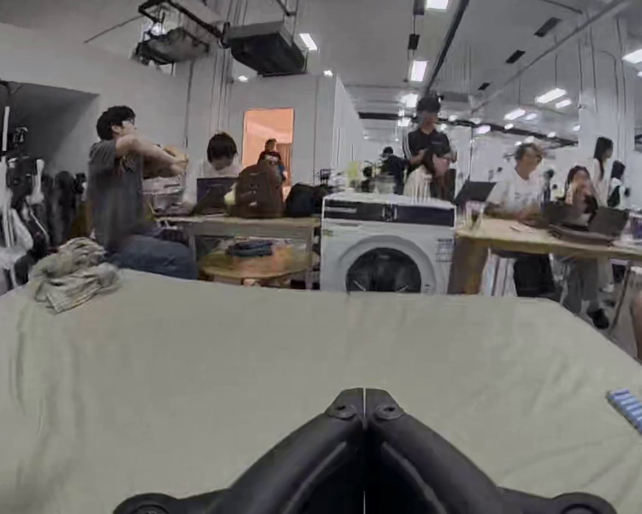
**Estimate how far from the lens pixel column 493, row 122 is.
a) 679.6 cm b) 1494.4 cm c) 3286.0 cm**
a) 679.6 cm

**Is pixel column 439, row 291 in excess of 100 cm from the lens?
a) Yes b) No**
a) Yes

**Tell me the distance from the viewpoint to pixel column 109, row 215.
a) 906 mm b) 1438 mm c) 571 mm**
b) 1438 mm

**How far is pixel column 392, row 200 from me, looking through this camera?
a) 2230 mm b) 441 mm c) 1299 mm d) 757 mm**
c) 1299 mm

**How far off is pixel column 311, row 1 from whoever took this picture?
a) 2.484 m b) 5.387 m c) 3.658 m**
b) 5.387 m

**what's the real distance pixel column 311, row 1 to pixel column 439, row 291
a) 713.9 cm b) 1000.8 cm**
a) 713.9 cm

